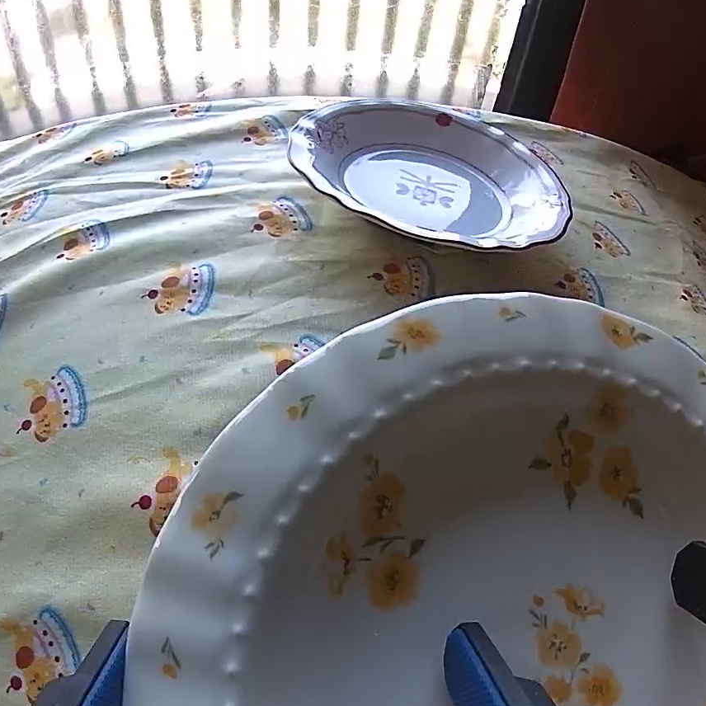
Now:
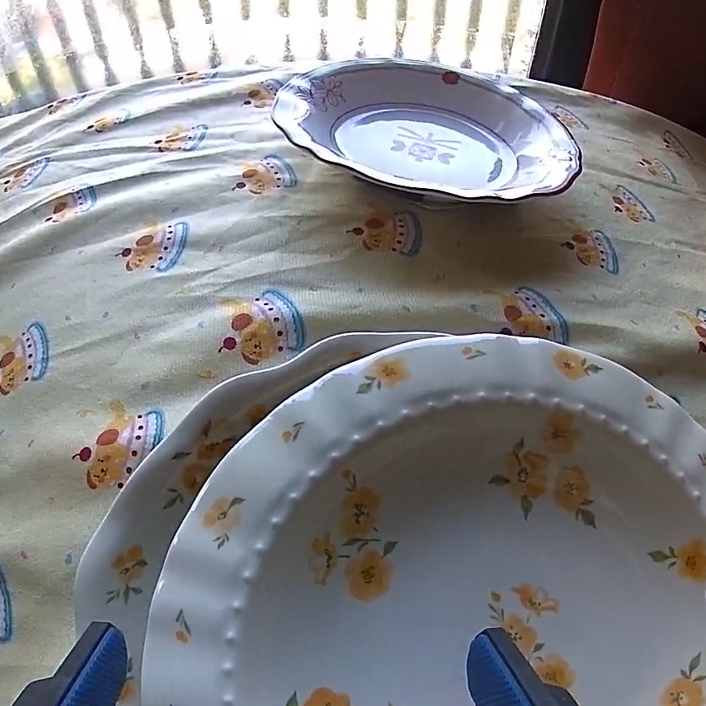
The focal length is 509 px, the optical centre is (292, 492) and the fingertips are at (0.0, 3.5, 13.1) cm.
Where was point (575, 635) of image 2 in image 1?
[622, 642]
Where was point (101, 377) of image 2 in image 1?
[149, 423]
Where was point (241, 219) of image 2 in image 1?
[266, 262]
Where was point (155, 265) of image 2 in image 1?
[186, 308]
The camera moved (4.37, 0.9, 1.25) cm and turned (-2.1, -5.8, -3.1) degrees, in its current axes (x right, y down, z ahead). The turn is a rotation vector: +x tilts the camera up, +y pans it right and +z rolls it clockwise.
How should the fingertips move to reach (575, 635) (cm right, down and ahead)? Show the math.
Match in image 1: (622, 642)
Lens distortion: too large to triangulate
Depth ≈ 12.2 cm
Right of the camera ≈ 7.9 cm
Down from the camera ≈ 4.0 cm
Offset = (right, down, depth) − fingertips = (7.9, 4.0, 12.2) − (0.0, 3.5, 13.1) = (7.9, 0.5, -0.9) cm
Would the fingertips close on that exact spot? no
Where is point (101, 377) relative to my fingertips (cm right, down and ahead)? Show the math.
Match in image 1: (149, 423)
Lens distortion: too large to triangulate
Depth ≈ 20.3 cm
Right of the camera ≈ -8.2 cm
Down from the camera ≈ -4.9 cm
Offset = (right, down, depth) − fingertips = (-8.2, -4.9, 20.3) − (0.0, 3.5, 13.1) = (-8.2, -8.4, 7.2) cm
Would the fingertips close on that exact spot? no
